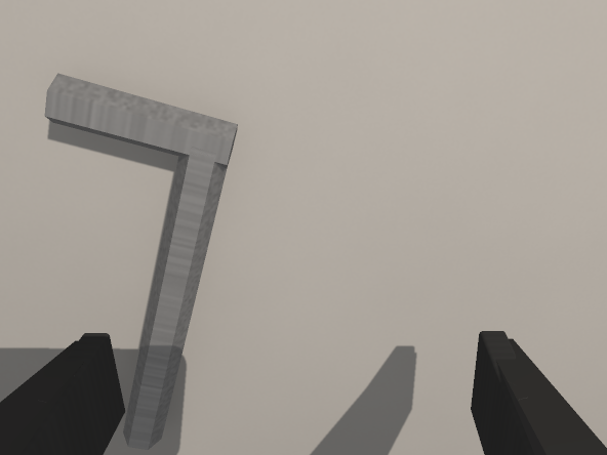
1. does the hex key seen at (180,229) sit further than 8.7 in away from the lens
no
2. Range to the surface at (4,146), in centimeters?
11.8 cm
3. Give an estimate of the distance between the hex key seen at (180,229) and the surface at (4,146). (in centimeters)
4.0 cm
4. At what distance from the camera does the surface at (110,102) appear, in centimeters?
10.6 cm
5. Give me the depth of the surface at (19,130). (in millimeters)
117 mm
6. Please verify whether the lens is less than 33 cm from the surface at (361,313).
yes
